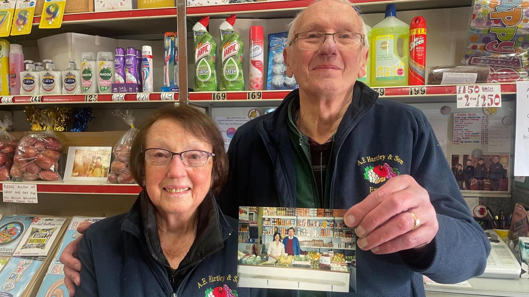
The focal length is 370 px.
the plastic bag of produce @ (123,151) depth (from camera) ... 118.9 centimeters.
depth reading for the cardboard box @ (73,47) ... 123.2 centimeters.
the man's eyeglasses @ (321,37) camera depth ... 73.1 centimeters.
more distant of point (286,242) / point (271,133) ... Point (271,133).
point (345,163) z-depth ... 71.5 centimeters.
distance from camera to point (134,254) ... 72.8 centimeters.
